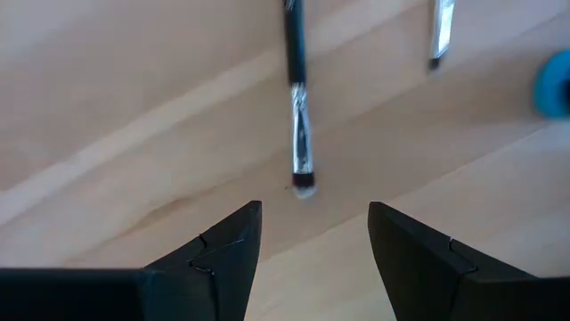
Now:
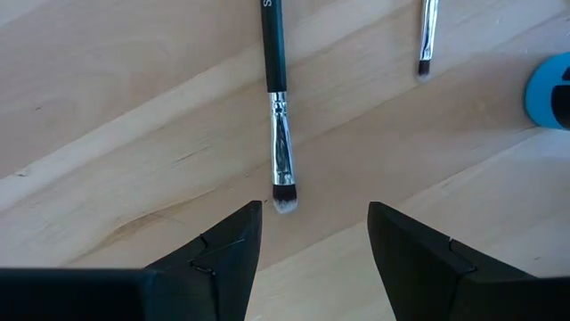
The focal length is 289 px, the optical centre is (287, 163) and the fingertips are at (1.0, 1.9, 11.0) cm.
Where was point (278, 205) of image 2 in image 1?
[297, 191]
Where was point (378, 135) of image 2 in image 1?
[392, 127]
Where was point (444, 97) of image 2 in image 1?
[456, 90]
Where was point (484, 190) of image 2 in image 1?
[493, 180]
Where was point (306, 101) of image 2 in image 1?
[324, 94]
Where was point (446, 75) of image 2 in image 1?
[457, 69]
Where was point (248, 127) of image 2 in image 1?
[270, 119]
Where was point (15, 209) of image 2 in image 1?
[60, 195]
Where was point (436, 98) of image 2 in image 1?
[448, 91]
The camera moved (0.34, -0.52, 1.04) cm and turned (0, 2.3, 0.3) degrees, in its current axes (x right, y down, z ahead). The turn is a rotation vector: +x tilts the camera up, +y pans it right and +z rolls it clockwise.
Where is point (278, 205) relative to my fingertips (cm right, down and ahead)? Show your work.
Match in image 1: (297, 191)
Lens distortion: small
Corrected for the turn = (297, 191) rotated by (0, -2.3, -0.3) degrees = (286, 191)
Parallax in y = 191 - 205 = -14 px
Pixels from centre = 191 - 163 = 28 px
Depth = (focal length * move down - pixels from centre * move ahead) / parallax = (289 * (-0.52) - 28 * 1.04) / (-14) = (-150.28 - 29.12) / (-14) = -179.4 / (-14) = 12.8 cm
Right of the camera = (x - centre x) * depth / focal length = (278 - 287) * 12.8 / 289 = -0.4 cm
Down from the camera = (y - centre y) * depth / focal length = (205 - 163) * 12.8 / 289 = 1.9 cm
From the fingertips = (right, down, depth) - fingertips = (-0.4, 1.9, 12.8) - (1.0, 1.9, 11.0) = (-1.4, 0.0, 1.8) cm
Between the fingers? no
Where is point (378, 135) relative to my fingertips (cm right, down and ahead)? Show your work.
Match in image 1: (392, 127)
Lens distortion: small
Corrected for the turn = (392, 127) rotated by (0, -2.3, -0.3) degrees = (379, 127)
Parallax in y = 127 - 135 = -8 px, too small to triangulate
Depth: about 13.1 cm
Right of the camera = (x - centre x) * depth / focal length = (378 - 287) * 13.1 / 289 = 4.1 cm
Down from the camera = (y - centre y) * depth / focal length = (135 - 163) * 13.1 / 289 = -1.3 cm
From the fingertips = (right, down, depth) - fingertips = (4.1, -1.3, 13.1) - (1.0, 1.9, 11.0) = (3.1, -3.2, 2.1) cm
Between the fingers? no
